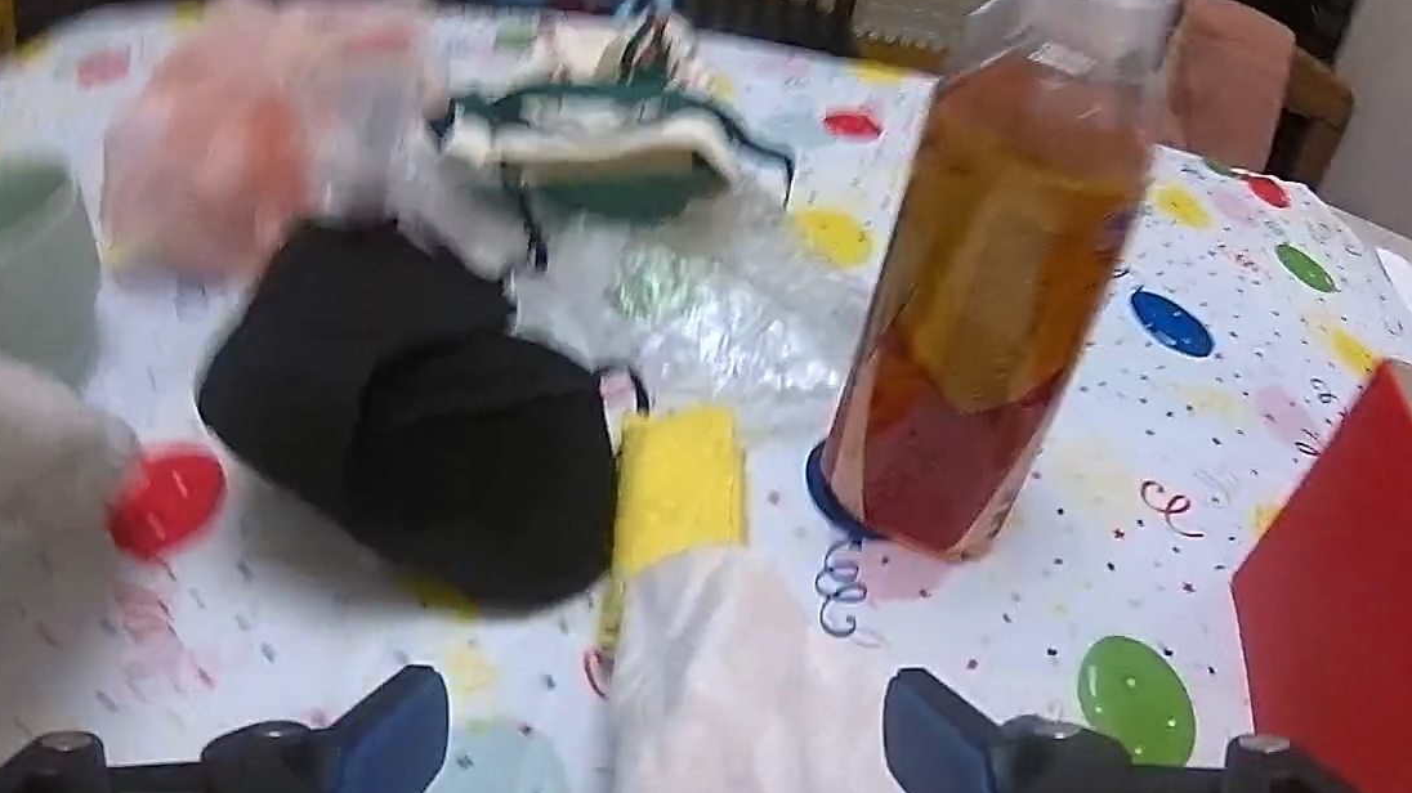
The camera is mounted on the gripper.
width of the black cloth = 12cm
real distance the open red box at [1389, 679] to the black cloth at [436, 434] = 27cm
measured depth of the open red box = 20cm
